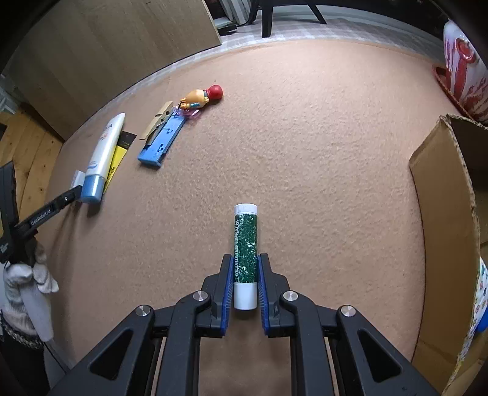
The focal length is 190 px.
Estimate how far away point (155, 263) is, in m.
0.151
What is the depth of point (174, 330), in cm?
5.5
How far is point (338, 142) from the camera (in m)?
0.135
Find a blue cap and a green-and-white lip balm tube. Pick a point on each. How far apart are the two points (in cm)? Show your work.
Blue cap: pixel (92, 190), depth ≈ 17.6 cm
Green-and-white lip balm tube: pixel (246, 212), depth ≈ 12.4 cm
Offset across the image ≈ 19.2 cm
Depth offset = 17.6 − 12.4 = 5.2 cm
Distance = √(offset across the image² + depth offset²) = √(19.2² + 5.2²) = 19.9 cm
